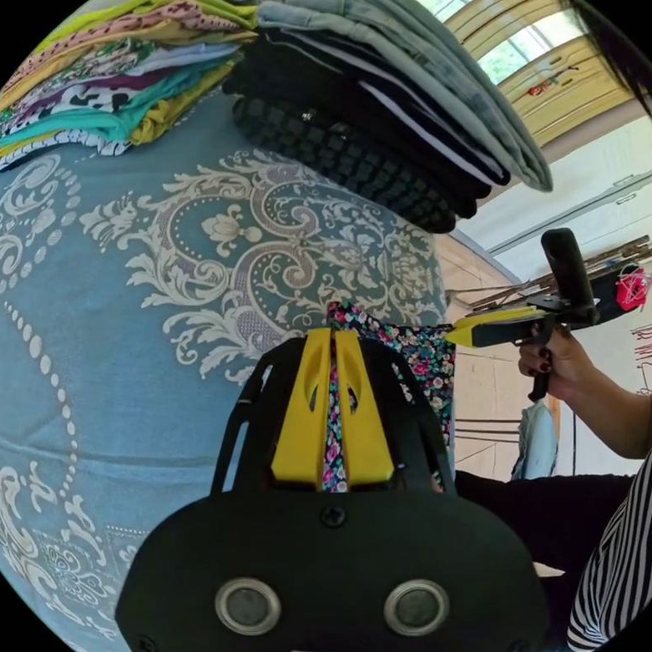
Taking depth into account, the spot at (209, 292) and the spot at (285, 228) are 6.0 inches apart.
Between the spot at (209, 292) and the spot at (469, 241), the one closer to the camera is the spot at (209, 292).
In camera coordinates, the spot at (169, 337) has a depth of 9.2 inches.
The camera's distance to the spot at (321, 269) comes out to 13.6 inches.
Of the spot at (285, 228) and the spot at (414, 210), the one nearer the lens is the spot at (285, 228).
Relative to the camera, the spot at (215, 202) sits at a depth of 11.5 inches.
